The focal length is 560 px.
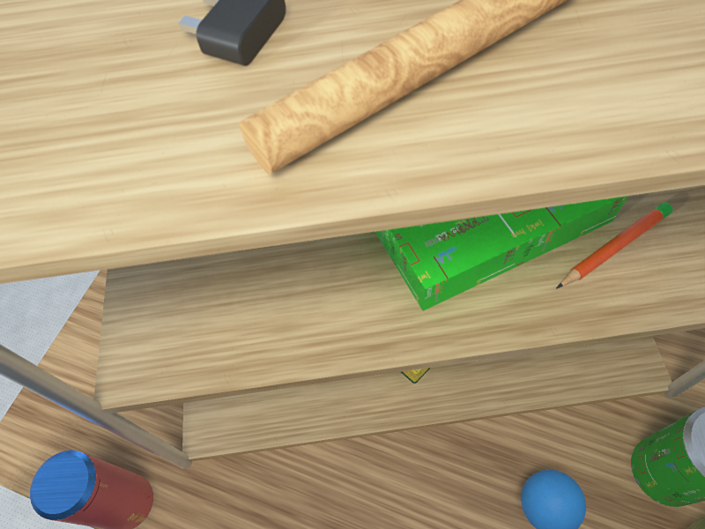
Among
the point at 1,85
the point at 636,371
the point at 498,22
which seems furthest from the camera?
the point at 636,371

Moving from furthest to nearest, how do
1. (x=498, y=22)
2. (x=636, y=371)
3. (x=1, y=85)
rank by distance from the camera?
(x=636, y=371) → (x=1, y=85) → (x=498, y=22)

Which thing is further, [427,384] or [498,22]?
[427,384]

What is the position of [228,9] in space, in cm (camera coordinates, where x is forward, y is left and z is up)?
(27.2, 6.0, 12.4)

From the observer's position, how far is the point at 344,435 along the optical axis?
57.1 cm

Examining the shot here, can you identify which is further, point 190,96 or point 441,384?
point 441,384

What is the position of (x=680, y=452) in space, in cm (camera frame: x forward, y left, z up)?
(45.4, -26.7, -15.3)

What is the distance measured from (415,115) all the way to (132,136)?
0.131m

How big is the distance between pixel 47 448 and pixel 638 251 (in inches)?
23.89

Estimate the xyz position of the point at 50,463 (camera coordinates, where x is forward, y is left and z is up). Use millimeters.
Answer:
(455, 246, -162)

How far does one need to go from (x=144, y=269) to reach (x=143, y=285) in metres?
0.015

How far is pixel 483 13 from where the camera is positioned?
251 mm

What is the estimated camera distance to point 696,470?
44.0 centimetres

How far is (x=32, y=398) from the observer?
24.53 inches

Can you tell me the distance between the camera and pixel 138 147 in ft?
0.839

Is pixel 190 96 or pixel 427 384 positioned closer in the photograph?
pixel 190 96

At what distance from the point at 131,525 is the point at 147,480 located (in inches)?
1.85

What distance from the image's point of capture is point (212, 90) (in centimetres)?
27.1

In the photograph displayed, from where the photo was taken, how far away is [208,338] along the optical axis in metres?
0.420

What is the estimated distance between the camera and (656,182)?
234mm

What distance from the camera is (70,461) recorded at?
0.454m

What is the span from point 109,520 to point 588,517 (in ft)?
1.447

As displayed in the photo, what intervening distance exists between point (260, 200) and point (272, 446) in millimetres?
398
